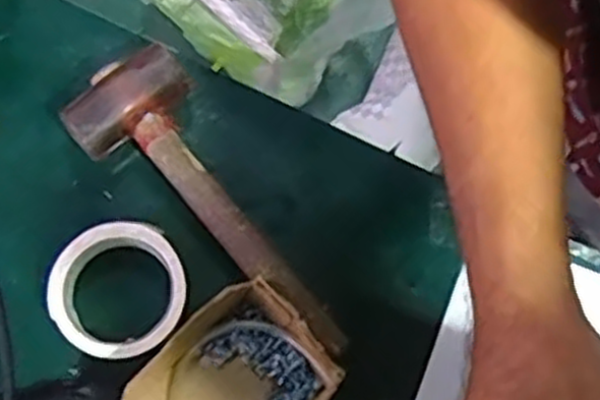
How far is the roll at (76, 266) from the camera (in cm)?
59.4
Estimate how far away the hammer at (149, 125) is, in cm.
61.3
